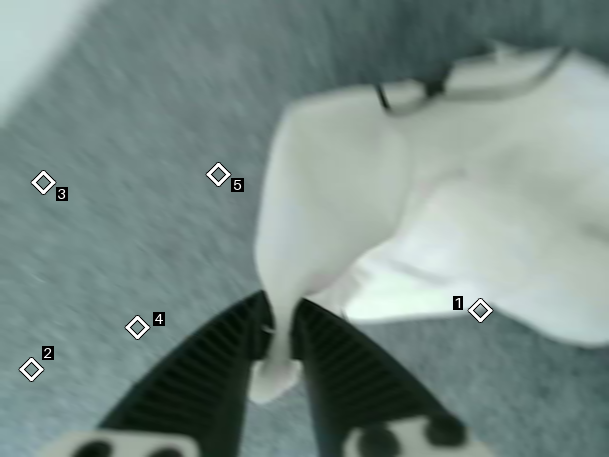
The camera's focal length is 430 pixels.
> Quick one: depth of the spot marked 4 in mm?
328 millimetres
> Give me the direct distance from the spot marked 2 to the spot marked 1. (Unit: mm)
363 millimetres
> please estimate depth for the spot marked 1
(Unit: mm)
247 millimetres
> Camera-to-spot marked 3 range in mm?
350 millimetres
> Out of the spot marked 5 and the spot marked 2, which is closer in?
the spot marked 5
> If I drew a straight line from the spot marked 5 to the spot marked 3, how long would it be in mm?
161 millimetres
